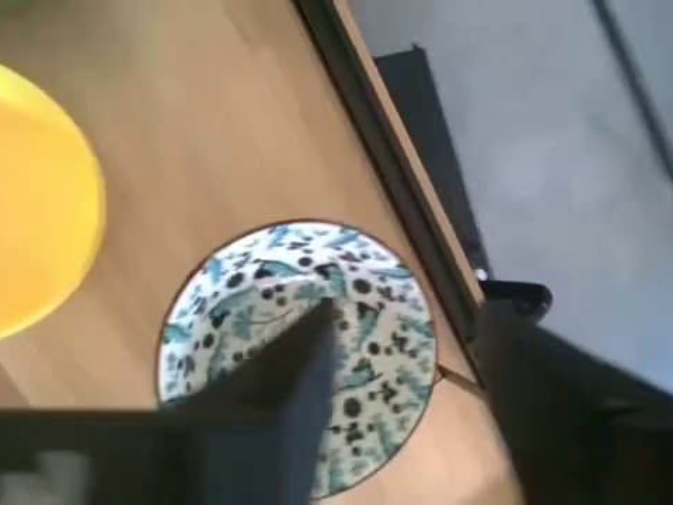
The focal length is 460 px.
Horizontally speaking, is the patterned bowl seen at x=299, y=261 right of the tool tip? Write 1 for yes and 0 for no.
0
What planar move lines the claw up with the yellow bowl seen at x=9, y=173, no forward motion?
left by 19.5 cm and up by 1.2 cm
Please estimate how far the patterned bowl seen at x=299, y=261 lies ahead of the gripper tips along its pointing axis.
9.4 cm
